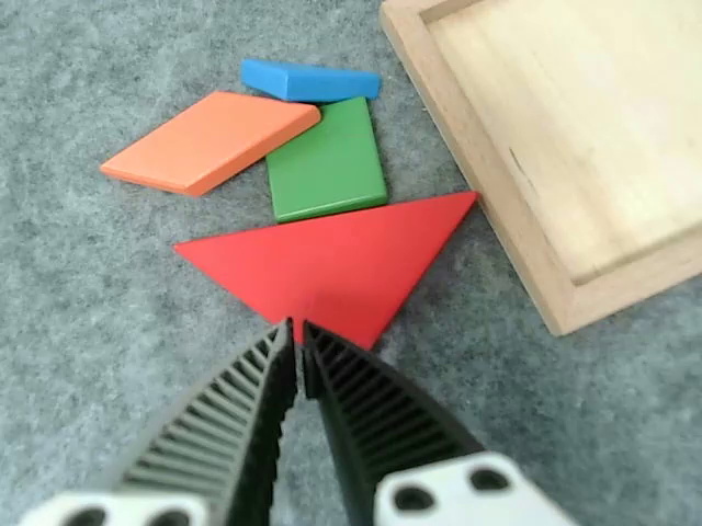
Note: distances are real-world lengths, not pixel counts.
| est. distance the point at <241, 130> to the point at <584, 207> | 4.4 inches. |
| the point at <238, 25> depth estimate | 7.3 inches. |
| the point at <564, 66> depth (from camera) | 6.6 inches. |
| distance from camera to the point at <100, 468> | 6.0 inches. |
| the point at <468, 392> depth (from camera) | 5.8 inches. |
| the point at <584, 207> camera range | 6.1 inches. |
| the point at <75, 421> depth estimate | 6.1 inches. |
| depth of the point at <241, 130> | 6.3 inches. |
